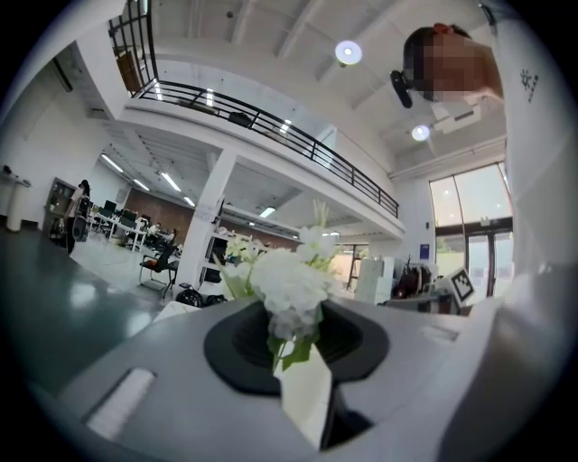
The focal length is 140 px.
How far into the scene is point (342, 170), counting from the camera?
Roughly 325 centimeters.

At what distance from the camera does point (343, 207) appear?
Roughly 281 centimeters.

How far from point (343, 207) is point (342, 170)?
Roughly 113 centimeters.

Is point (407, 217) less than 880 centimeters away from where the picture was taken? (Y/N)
Y.

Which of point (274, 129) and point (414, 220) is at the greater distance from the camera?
Point (414, 220).

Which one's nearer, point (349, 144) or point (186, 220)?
Point (349, 144).

